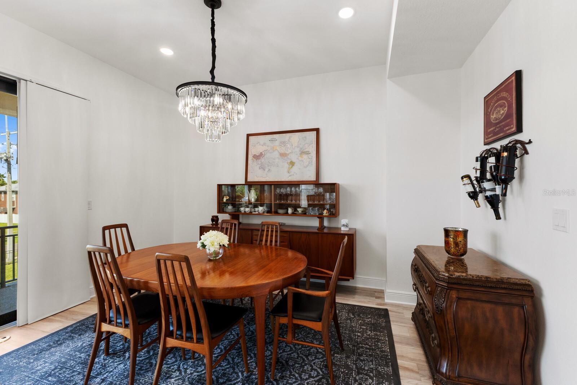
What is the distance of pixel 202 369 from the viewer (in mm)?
2002

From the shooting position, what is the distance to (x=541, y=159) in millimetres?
1609

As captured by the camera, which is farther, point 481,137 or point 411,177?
point 411,177

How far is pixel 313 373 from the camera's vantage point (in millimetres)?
1956

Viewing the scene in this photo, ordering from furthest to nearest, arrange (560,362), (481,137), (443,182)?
(443,182) > (481,137) > (560,362)

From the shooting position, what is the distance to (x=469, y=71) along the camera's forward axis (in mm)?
2754

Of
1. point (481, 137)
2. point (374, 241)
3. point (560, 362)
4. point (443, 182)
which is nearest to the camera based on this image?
point (560, 362)

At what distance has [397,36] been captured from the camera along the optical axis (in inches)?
94.3

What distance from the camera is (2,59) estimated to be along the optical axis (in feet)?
8.60

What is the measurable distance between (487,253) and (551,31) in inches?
65.1

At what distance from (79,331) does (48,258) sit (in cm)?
93

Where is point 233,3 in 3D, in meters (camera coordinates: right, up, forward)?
(-0.50, 1.71, 2.44)

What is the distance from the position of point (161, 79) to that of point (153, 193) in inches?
70.1

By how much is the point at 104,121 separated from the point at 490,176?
4.38 meters

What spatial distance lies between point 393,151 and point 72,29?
150 inches

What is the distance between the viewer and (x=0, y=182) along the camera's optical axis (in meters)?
2.75

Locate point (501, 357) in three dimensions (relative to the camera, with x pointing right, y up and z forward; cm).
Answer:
(127, -98, 161)

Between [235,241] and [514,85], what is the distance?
2.89m

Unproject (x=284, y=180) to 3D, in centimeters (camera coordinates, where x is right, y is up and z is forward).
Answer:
(-6, 18, 405)

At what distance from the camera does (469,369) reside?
1666mm

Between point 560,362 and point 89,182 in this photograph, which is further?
point 89,182

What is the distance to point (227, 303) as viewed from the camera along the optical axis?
10.6ft
